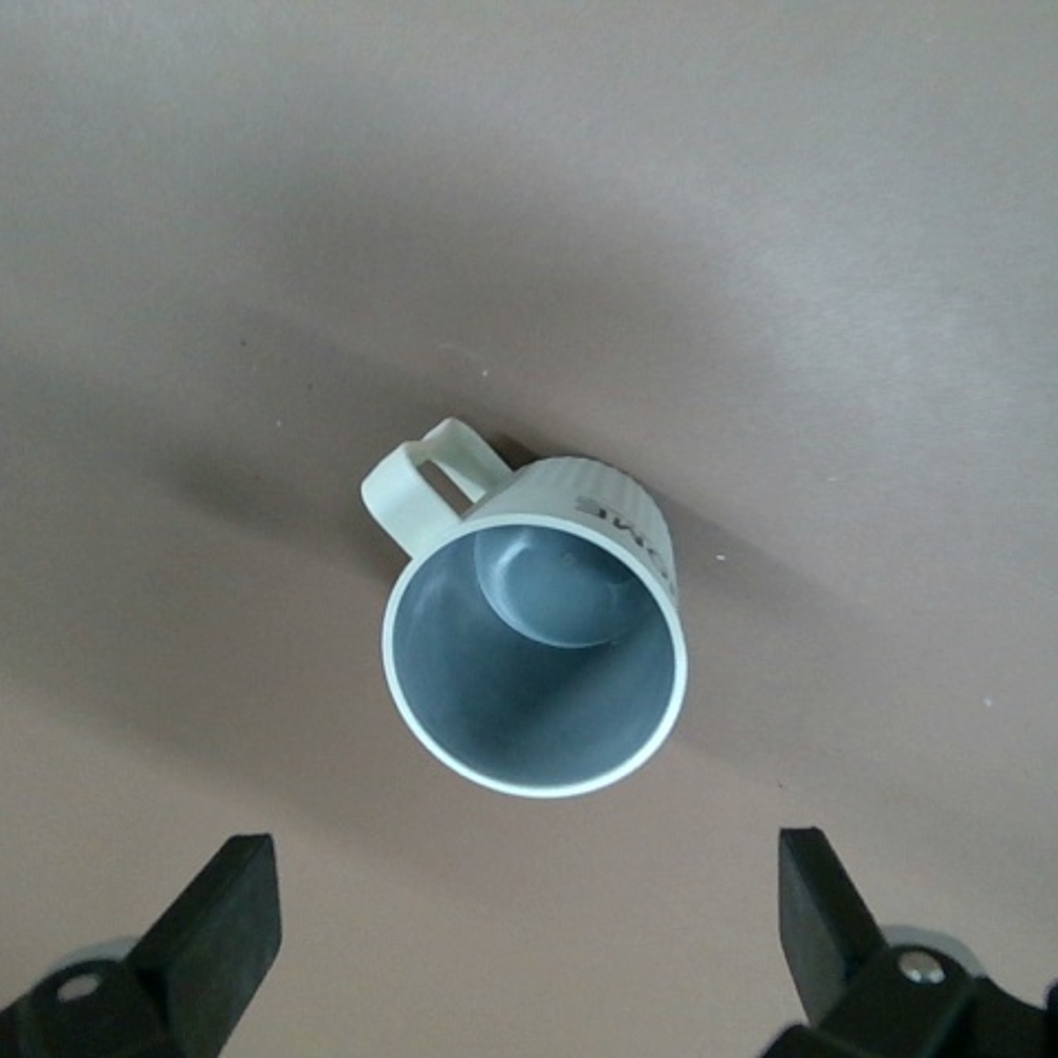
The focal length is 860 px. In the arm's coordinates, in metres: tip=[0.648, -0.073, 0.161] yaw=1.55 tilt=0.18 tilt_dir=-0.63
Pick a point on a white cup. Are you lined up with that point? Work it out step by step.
White cup: pixel (530, 638)
Spot straight below the gripper: (599, 580)
Gap right in the picture ≈ -0.027 m
Gap up in the picture ≈ -0.024 m
Picture right, in the arm's axes = (cos(yaw), sin(yaw)) = (cos(1.55), sin(1.55)) = (0.021, 1.000)
Picture up, in the arm's axes = (-sin(yaw), cos(yaw)) = (-1.000, 0.021)
Move = gap right · picture right + gap up · picture up = -0.027 · (0.021, 1.000) + (-0.024) · (-1.000, 0.021) = (0.023, -0.028) m
Target = tip + move = (0.648, -0.073) + (0.023, -0.028) = (0.671, -0.101) m
Distance to move = √(0.023² + (-0.028)²) = 0.036 m
Lined up (within 0.02 m)? 0.036 ≥ 0.02, so no
